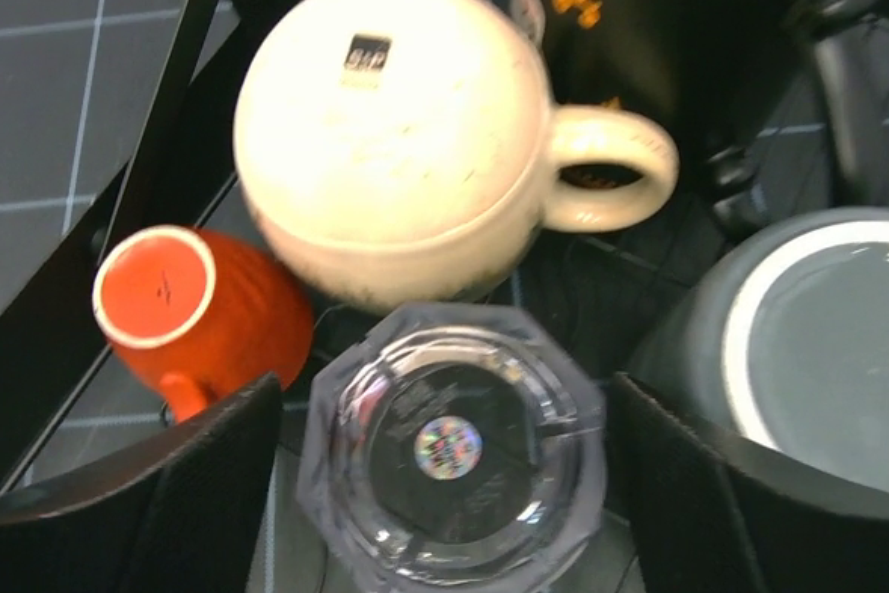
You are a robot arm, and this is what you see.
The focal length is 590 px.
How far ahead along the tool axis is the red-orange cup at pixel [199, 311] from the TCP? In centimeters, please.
approximately 3 cm
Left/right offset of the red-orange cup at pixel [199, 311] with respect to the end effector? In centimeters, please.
left 7 cm
